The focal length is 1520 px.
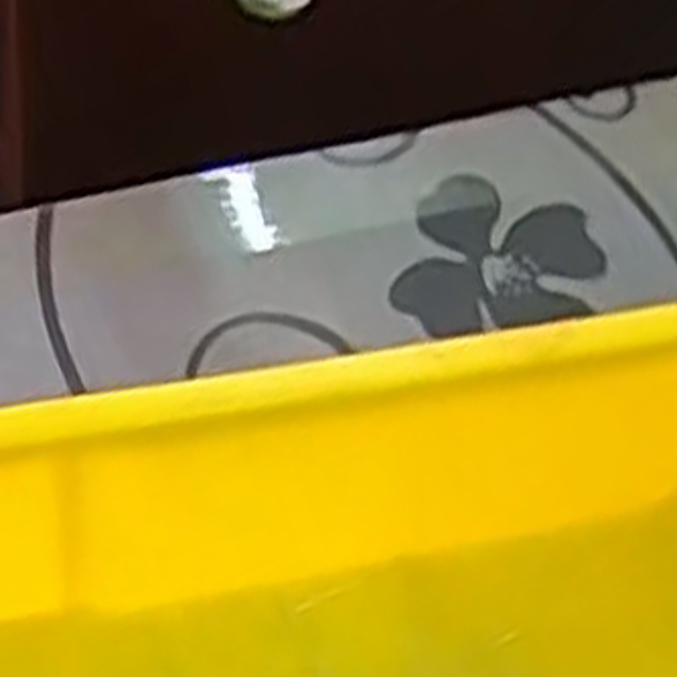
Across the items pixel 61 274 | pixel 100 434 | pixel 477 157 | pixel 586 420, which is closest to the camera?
pixel 100 434

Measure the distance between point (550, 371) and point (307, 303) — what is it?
0.11 metres

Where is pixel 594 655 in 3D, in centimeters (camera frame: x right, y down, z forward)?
(6.2, 7.7, 36.9)

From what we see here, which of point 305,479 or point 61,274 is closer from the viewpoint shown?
point 305,479

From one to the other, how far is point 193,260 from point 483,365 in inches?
5.15

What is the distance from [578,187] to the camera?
1.550 ft

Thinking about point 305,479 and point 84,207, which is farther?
point 84,207

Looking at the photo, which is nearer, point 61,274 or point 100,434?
point 100,434

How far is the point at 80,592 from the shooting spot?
34.7 centimetres

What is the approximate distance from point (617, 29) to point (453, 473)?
0.954ft

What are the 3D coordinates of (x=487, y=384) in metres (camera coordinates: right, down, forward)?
(0.033, 0.010, 0.340)

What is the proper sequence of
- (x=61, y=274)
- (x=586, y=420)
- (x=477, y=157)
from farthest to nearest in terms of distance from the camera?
1. (x=477, y=157)
2. (x=61, y=274)
3. (x=586, y=420)

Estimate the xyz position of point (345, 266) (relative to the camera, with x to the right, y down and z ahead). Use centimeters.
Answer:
(0.2, -2.1, 44.7)

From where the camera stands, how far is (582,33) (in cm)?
59.0

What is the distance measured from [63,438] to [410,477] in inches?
3.41

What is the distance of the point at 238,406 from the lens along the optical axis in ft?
1.04

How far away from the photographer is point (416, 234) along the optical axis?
462mm

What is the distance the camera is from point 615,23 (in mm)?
594

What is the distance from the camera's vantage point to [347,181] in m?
0.47

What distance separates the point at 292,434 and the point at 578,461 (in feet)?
0.26

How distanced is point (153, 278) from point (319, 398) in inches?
4.86

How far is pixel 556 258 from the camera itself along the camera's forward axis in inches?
17.90

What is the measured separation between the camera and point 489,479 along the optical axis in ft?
1.20
